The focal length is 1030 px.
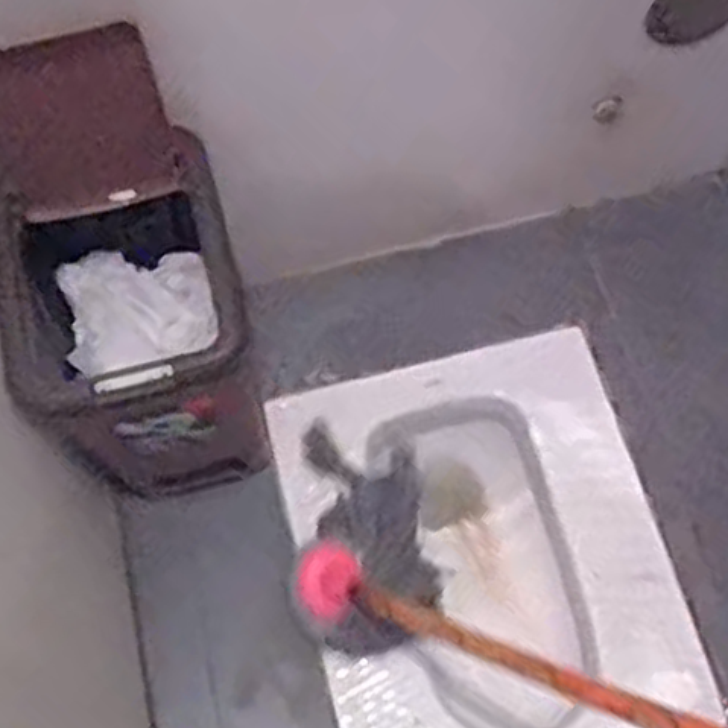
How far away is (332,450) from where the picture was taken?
3.970ft

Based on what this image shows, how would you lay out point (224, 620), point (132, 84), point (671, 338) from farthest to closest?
1. point (671, 338)
2. point (224, 620)
3. point (132, 84)

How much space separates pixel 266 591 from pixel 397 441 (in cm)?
25.4

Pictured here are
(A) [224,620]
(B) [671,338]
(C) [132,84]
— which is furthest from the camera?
(B) [671,338]

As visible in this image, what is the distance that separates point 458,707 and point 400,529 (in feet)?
0.67

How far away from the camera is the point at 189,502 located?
3.755 ft

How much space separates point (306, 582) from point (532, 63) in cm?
65.1

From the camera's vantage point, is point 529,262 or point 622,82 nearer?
point 622,82

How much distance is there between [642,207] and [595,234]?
0.07 m

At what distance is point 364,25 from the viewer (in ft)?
4.14

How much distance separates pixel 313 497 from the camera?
1197 millimetres

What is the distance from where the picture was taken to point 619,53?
115.1cm

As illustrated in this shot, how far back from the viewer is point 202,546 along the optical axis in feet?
3.73

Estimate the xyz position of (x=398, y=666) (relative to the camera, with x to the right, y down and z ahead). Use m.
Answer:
(0.038, 0.330, 1.128)

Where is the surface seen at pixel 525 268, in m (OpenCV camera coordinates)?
(0.202, -0.120, 1.293)

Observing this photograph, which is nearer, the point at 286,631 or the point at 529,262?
the point at 286,631

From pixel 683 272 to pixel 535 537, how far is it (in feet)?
1.21

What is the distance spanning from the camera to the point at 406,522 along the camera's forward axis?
1207mm

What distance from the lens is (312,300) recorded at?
4.406ft

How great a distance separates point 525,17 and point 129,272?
52.9cm

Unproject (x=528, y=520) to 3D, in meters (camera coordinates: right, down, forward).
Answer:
(0.202, 0.193, 1.274)

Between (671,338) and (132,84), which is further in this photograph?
(671,338)

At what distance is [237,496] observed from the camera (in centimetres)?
117.0
